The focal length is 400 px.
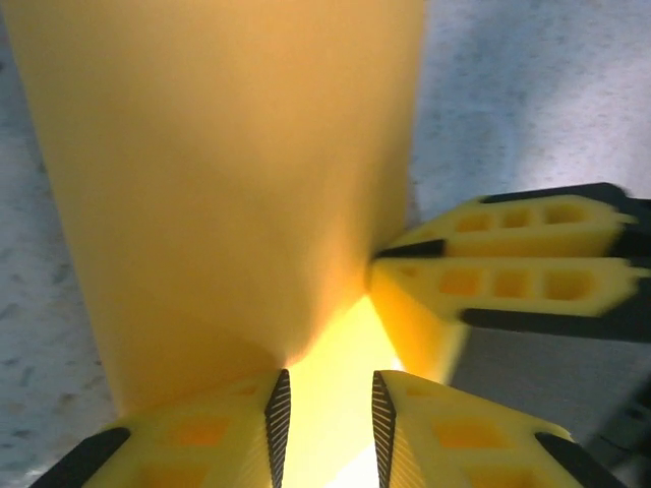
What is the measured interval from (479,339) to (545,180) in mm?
147

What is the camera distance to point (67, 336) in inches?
2.70

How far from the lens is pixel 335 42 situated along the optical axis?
82 millimetres

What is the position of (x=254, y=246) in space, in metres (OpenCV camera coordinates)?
(-0.015, 0.001, 0.083)

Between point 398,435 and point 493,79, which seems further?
point 493,79

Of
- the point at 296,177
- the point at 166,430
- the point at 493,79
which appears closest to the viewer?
the point at 166,430

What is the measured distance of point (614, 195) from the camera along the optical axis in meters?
0.109

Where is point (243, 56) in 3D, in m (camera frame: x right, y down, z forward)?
(-0.014, -0.033, 0.068)

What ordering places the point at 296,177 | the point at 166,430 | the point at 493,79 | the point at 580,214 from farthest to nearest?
1. the point at 493,79
2. the point at 580,214
3. the point at 296,177
4. the point at 166,430

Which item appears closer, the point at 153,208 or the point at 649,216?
the point at 153,208

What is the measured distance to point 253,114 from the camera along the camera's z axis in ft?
0.240

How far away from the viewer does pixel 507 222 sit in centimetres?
11.7

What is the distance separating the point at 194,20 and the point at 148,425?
2.56 inches

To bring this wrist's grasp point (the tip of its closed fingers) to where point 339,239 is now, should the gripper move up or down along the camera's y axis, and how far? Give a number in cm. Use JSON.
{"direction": "up", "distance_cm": 3.5}

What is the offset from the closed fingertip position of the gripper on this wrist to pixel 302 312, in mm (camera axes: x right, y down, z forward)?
(-7, -17, 7)

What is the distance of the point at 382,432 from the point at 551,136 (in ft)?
0.553

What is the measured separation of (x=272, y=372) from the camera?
0.085 metres

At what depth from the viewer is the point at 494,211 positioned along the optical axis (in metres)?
0.119

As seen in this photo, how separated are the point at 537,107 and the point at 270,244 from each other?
14.1cm

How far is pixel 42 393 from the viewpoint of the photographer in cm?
6.9

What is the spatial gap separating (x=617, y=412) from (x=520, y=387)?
1.9 cm

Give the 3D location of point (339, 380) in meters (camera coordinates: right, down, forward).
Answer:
(0.004, 0.044, 0.127)

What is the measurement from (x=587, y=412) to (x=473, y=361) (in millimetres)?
25

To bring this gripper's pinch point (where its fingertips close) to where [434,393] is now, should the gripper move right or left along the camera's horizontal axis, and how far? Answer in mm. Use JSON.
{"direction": "right", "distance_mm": 19}

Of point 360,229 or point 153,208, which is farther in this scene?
point 360,229

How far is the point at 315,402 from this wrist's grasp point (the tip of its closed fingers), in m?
0.033

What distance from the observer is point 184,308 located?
0.076 meters
